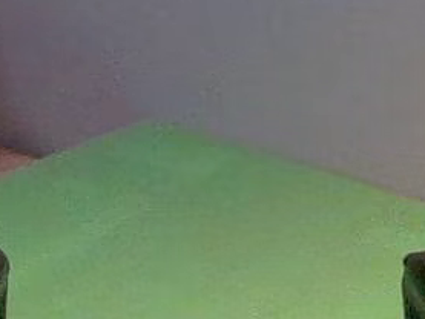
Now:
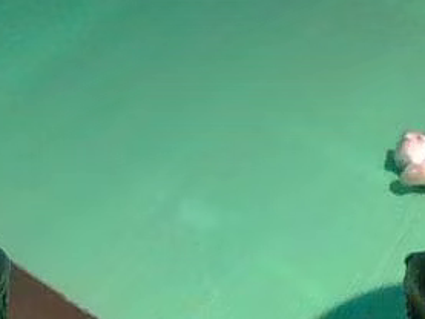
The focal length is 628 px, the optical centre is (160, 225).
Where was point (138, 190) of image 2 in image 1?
out of view
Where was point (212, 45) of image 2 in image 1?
[191, 267]
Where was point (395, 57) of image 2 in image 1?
[371, 288]
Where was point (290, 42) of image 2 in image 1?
[268, 268]
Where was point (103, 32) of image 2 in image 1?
[91, 250]
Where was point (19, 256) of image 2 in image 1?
out of view
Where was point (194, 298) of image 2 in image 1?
out of view
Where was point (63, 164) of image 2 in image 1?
out of view
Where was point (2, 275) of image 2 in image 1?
on the gripper
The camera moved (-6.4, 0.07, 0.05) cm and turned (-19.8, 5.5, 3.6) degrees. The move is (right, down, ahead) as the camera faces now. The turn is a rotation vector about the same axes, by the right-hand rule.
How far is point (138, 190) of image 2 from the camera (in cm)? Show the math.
Same point in image 1: out of view, so can't triangulate
Estimated depth: about 36.7 cm
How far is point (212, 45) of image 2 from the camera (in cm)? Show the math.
Same point in image 1: (191, 267)
Lens distortion: small
Corrected for the turn = (191, 267) rotated by (19.8, -5.5, -3.6) degrees = (126, 45)
Parallax in x = 126 - 212 = -86 px
Pixels from centre = 126 - 160 = -34 px
Depth = (focal length * move right - pixels from centre * move ahead) / parallax = (628 * (-6.4) - (-34) * 0.05) / (-86) = (-4019.2 - (-1.7)) / (-86) = -4017.5 / (-86) = 46.7 cm
